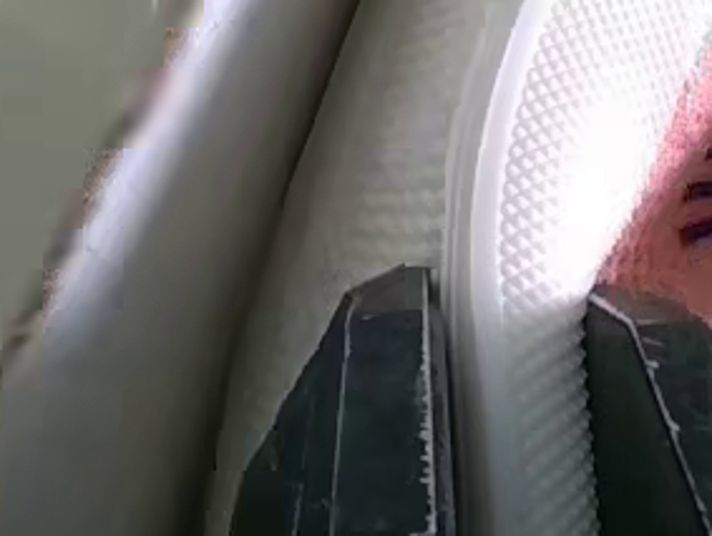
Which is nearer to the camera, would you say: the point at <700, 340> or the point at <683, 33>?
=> The point at <700, 340>
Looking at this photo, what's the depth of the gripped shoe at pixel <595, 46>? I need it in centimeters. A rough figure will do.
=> 10 centimeters
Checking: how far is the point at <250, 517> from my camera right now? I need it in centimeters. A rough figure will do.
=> 7 centimeters
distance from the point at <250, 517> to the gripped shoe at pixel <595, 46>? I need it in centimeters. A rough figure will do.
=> 6 centimeters
